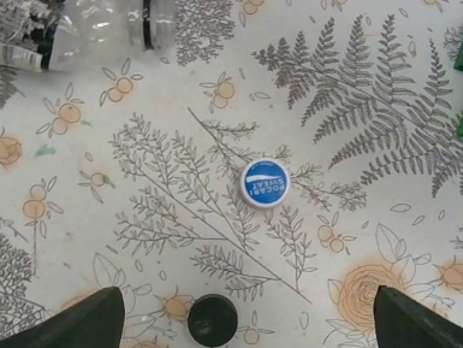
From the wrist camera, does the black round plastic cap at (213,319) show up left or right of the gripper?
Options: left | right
left

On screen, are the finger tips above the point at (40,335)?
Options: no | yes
yes

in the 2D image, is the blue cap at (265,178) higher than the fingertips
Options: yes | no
yes

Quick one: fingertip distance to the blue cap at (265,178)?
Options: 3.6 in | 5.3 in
5.3 in

